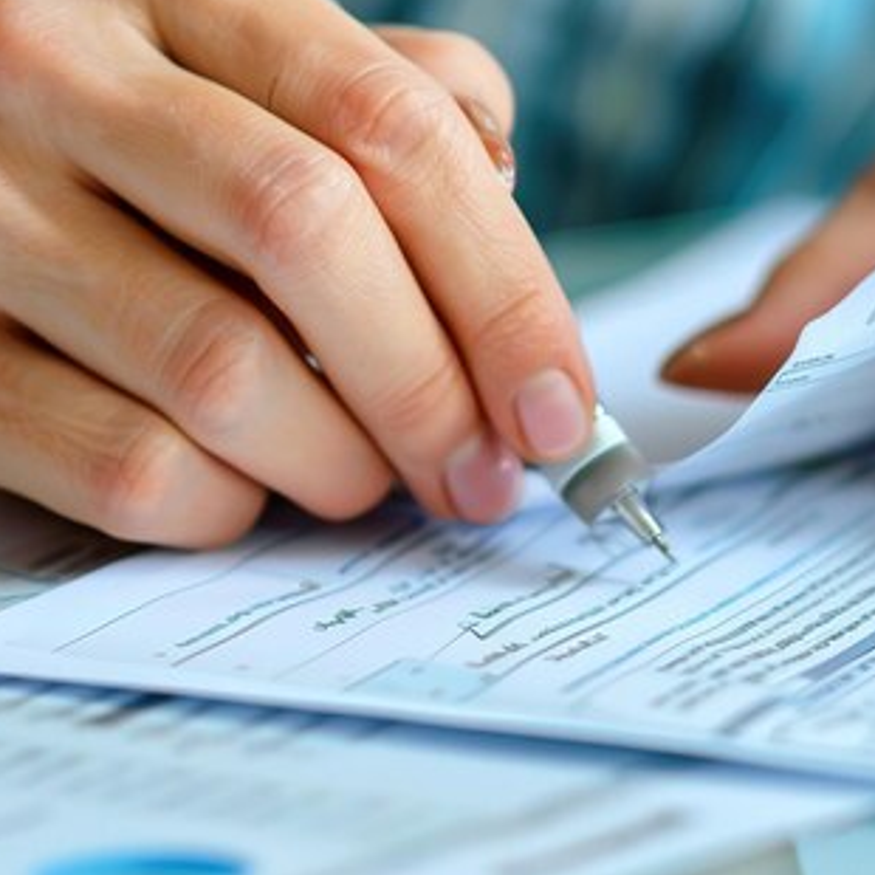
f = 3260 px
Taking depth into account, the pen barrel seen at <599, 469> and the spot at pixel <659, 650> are 4.0 cm apart.
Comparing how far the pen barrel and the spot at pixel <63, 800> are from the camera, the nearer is the spot at pixel <63, 800>.
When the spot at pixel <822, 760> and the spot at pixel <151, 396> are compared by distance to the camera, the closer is the spot at pixel <822, 760>.
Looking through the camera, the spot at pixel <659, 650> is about 45.1 cm away.
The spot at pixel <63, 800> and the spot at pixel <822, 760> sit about 9.7 cm from each other.
